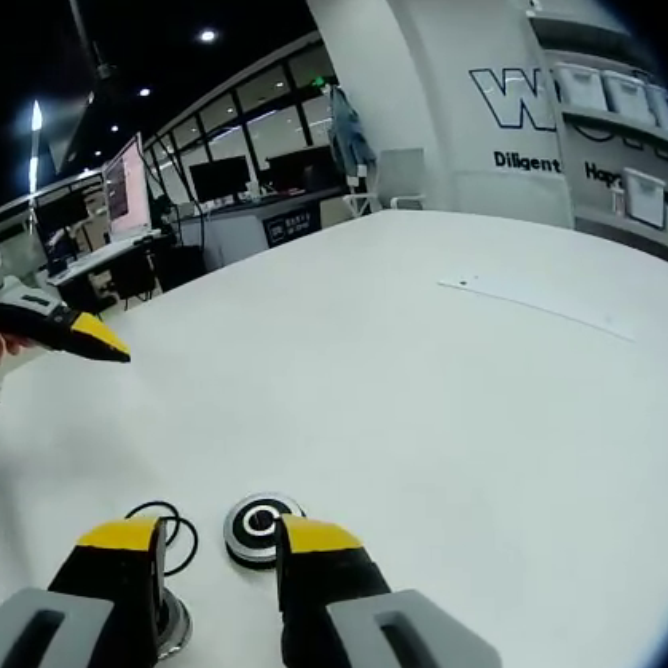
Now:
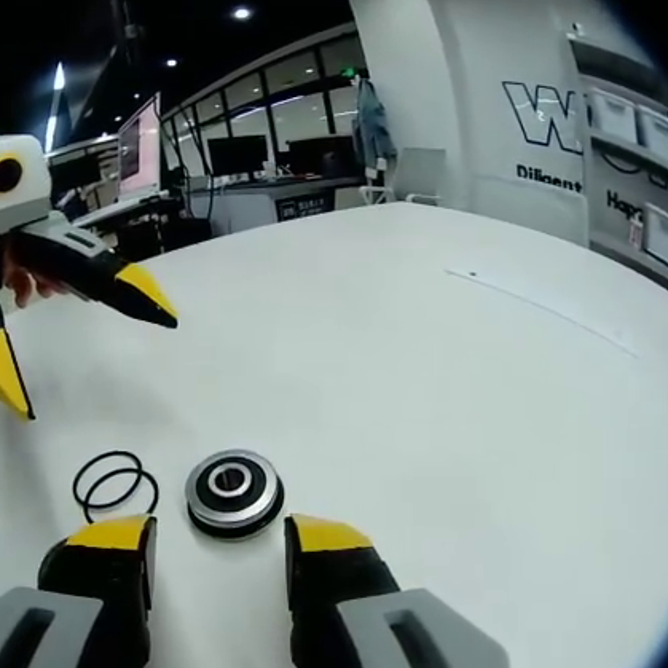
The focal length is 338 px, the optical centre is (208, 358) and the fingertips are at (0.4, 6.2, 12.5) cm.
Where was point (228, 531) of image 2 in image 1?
[262, 564]
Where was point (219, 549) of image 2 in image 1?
[254, 579]
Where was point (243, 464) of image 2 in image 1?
[271, 505]
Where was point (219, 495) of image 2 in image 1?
[253, 534]
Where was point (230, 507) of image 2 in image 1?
[263, 544]
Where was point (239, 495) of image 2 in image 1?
[271, 533]
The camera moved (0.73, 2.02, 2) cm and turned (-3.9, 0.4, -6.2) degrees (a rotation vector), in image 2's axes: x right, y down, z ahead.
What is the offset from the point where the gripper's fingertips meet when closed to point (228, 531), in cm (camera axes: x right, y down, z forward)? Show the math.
In image 1: (262, 564)
Lens distortion: too large to triangulate
Depth ≈ 13.1 cm
Right of the camera ≈ 0.8 cm
Down from the camera ≈ 7.4 cm
From the fingertips = (right, down, depth) - fingertips = (0.8, 7.4, 13.1) - (0.4, 6.2, 12.5) = (0.4, 1.2, 0.6) cm
If I closed now, would that point be between the fingertips? maybe
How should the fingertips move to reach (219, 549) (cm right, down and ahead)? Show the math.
In image 1: (254, 579)
Lens distortion: too large to triangulate
Depth ≈ 13.2 cm
Right of the camera ≈ 0.5 cm
Down from the camera ≈ 8.4 cm
From the fingertips = (right, down, depth) - fingertips = (0.5, 8.4, 13.2) - (0.4, 6.2, 12.5) = (0.1, 2.2, 0.7) cm
If I closed now, would that point be between the fingertips? no
